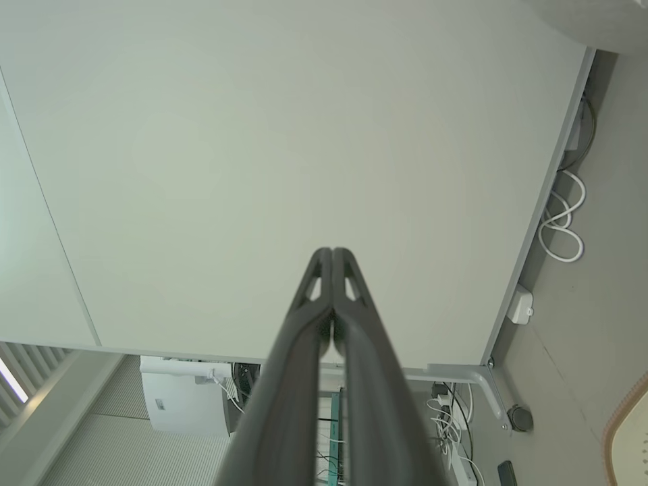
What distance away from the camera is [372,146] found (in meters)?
0.68

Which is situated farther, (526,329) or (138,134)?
(526,329)

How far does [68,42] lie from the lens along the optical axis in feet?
2.01

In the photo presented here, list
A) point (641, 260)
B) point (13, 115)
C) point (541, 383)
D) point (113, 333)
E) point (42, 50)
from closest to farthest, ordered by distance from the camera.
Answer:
point (641, 260) → point (42, 50) → point (13, 115) → point (541, 383) → point (113, 333)

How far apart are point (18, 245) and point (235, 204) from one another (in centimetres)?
60.6

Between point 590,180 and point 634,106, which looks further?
point 590,180

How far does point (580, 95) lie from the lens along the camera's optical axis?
605mm

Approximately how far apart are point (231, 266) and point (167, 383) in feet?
2.58

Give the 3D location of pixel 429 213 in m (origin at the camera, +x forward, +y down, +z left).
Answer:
(0.747, -0.067, -0.239)

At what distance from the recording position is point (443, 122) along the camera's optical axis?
64.8cm

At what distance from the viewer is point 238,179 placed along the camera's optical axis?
736 mm

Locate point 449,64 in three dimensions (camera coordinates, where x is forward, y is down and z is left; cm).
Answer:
(59.8, -33.1, -23.2)

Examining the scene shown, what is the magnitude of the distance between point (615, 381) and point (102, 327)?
126.2cm

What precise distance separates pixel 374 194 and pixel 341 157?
0.363ft

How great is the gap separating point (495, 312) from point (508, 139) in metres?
0.47

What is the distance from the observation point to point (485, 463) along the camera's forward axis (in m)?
1.07

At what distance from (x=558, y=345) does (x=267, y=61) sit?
88.0cm

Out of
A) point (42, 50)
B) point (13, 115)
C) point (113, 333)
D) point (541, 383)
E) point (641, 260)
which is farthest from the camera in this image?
point (113, 333)

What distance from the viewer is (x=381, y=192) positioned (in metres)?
0.73

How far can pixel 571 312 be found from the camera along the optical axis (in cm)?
70.1

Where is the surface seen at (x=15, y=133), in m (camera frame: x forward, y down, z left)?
(0.708, -0.236, 0.669)

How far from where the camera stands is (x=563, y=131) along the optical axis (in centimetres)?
64.0
